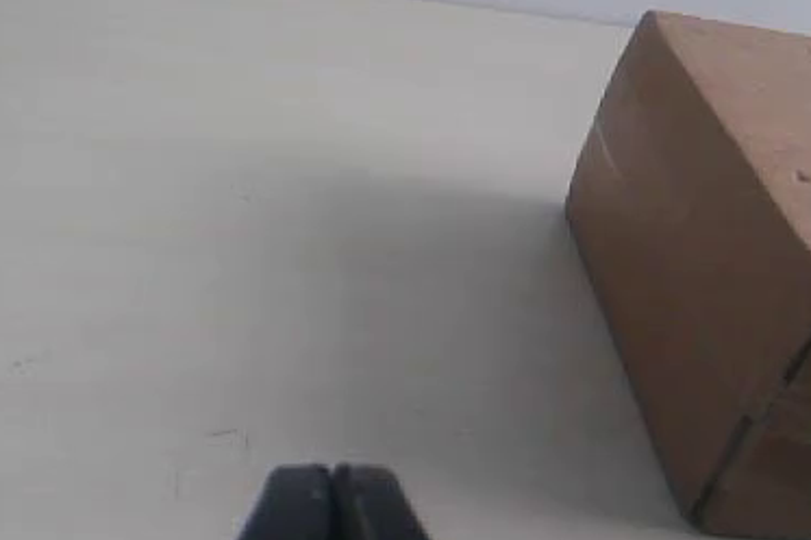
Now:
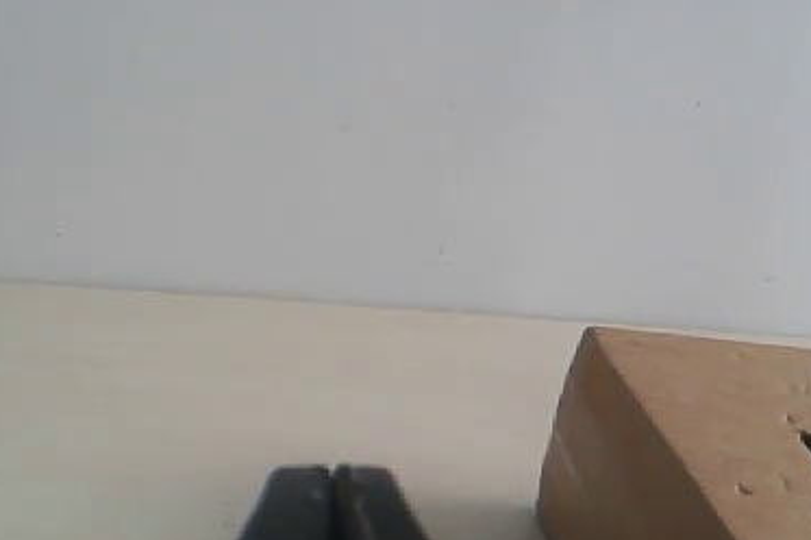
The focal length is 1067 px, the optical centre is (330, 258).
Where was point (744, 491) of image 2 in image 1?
[802, 178]
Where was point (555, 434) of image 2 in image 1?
[595, 128]
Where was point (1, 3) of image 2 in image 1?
out of view
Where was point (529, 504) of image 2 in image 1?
[558, 200]
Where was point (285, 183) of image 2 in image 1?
out of view
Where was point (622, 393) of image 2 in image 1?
[679, 78]
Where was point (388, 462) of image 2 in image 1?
[415, 152]
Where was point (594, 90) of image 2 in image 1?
out of view
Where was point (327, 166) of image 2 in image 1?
out of view
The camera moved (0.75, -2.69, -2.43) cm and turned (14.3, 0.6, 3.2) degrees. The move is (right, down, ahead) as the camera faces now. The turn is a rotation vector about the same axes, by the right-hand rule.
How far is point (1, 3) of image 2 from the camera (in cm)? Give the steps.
In image 1: out of view, so can't triangulate
Depth ~ 61.1 cm
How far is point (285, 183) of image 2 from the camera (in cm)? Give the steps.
In image 1: out of view, so can't triangulate
Depth ~ 68.5 cm
